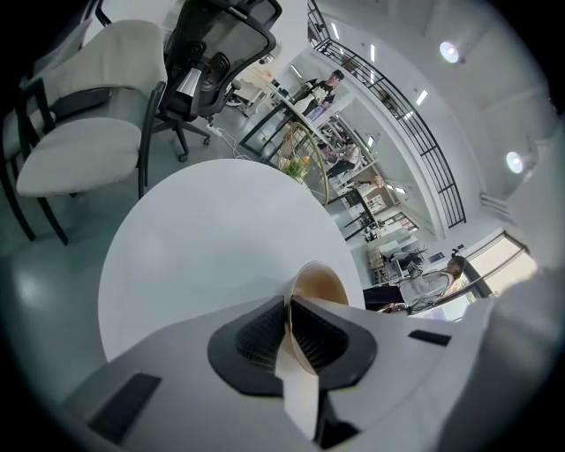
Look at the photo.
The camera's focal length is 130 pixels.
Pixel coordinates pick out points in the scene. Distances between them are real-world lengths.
est. distance the spot at pixel x=342, y=215 to the spot at pixel x=182, y=312: 3.65 m.
farther item, the spot at pixel x=342, y=215 vs the spot at pixel x=234, y=243: The spot at pixel x=342, y=215.
closer to camera (the spot at pixel x=340, y=187 vs the spot at pixel x=182, y=312): The spot at pixel x=182, y=312.
further back: the spot at pixel x=194, y=189 or the spot at pixel x=386, y=271: The spot at pixel x=386, y=271.
